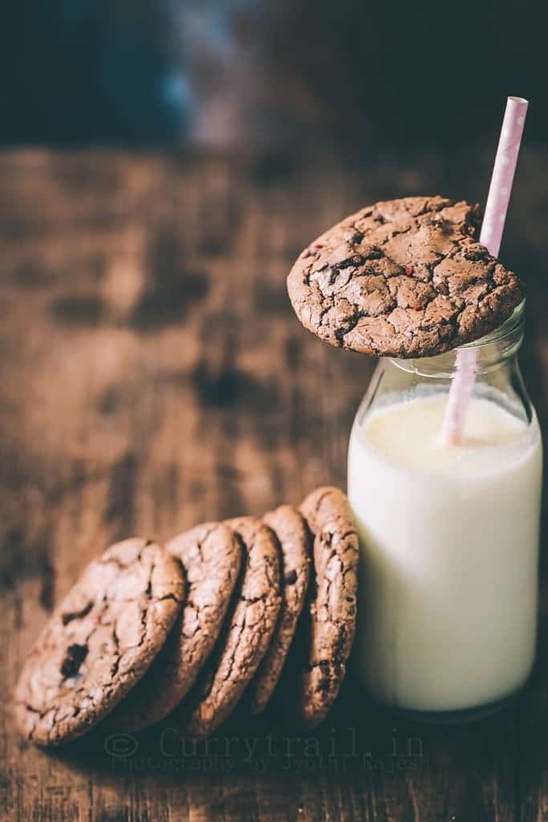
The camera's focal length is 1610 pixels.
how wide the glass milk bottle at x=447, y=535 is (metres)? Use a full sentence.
To fit around the glass milk bottle at x=447, y=535, the fingers should spread 0.063 m.
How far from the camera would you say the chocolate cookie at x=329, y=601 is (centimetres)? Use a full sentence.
From the viewpoint of this photo, the chocolate cookie at x=329, y=601 is 55.0 cm away.
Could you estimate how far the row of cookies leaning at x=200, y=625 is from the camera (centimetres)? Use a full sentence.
From the viewpoint of this photo, the row of cookies leaning at x=200, y=625 is 54.9 cm away.
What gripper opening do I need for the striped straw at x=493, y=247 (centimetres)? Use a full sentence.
A grasp on the striped straw at x=493, y=247 requires a jaw opening of about 0.6 cm.
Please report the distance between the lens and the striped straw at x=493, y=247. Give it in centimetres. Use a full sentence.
The striped straw at x=493, y=247 is at a depth of 52.3 cm.
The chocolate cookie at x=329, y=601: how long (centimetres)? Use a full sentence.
The estimate for the length of the chocolate cookie at x=329, y=601 is 8.1 cm.
